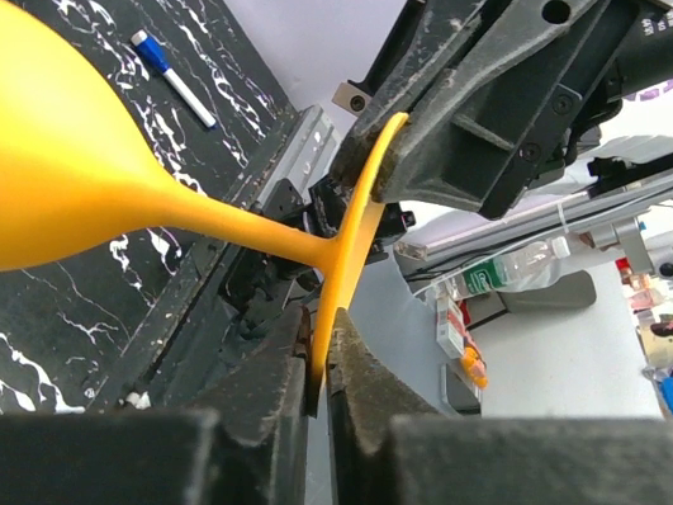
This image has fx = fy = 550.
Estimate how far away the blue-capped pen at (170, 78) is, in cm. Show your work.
Actual size ≈ 10.6 cm
Endpoints: (136, 32), (206, 127)
Apparent size = √((206 − 136)² + (127 − 32)²) = 118 px
Distance = focal length × actual size / apparent size = 550 × 10.6 / 118 = 49.4 cm
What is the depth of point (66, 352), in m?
0.35
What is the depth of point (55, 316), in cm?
34.8
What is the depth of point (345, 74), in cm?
73.7
